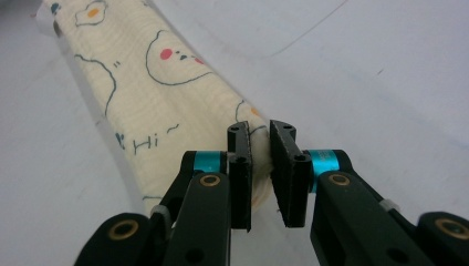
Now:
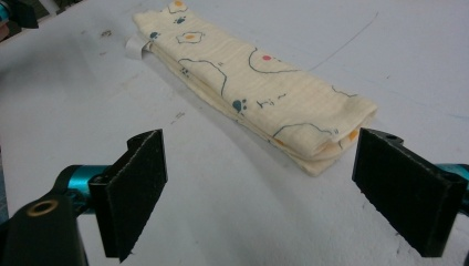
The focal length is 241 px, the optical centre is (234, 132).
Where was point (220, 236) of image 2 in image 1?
out of view
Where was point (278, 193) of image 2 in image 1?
hidden
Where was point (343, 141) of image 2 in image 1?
hidden
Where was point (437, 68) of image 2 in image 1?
[457, 58]
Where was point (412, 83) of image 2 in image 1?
[413, 83]
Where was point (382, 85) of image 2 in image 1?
[370, 84]
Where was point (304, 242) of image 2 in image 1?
out of view
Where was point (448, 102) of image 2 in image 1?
[460, 119]
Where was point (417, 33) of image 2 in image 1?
out of view
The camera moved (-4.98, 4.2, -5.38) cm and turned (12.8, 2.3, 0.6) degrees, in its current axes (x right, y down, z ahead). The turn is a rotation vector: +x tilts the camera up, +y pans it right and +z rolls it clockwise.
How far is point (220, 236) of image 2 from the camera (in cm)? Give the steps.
In image 1: out of view, so can't triangulate
Depth ≈ 15.3 cm
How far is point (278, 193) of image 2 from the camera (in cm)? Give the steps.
In image 1: hidden, so can't triangulate
Depth ≈ 16.2 cm
